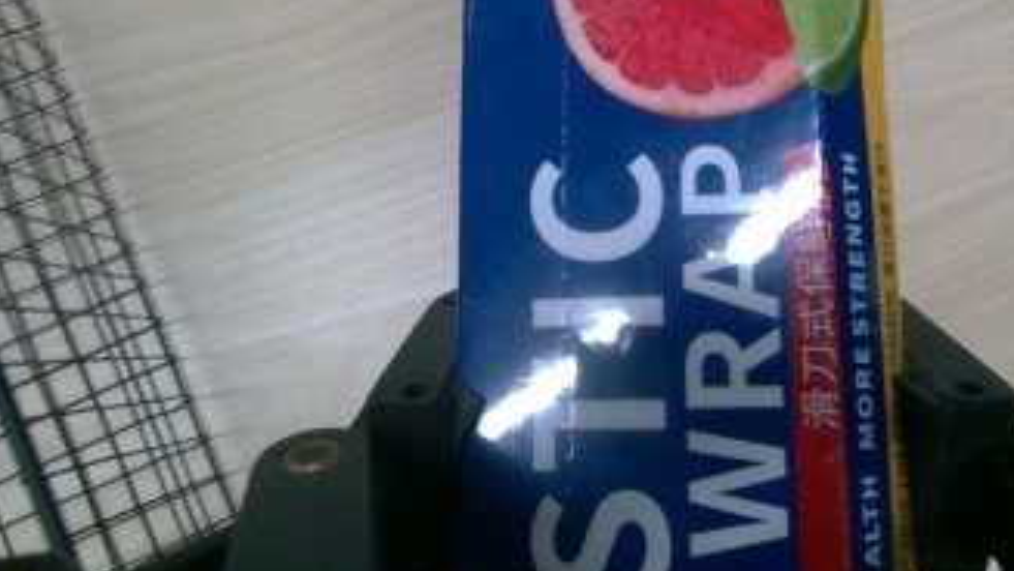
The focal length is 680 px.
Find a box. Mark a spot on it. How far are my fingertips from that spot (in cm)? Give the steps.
Where the fingertips would meet: at (656, 333), depth: about 11.4 cm
Box: at (683, 529), depth: about 7.2 cm
Forward = object depth - fingertip depth = 7.2 - 11.4 = -4.2 cm
Right of the fingertips: about 0.0 cm
Down from the fingertips: about 1.8 cm
Total distance = sqrt(forward^2 + right^2 + down^2) = sqrt((-4.2)^2 + 0.0^2 + 1.8^2) = 4.6 cm
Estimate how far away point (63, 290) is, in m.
0.210
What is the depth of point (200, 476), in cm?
21.2
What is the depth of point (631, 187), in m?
0.078
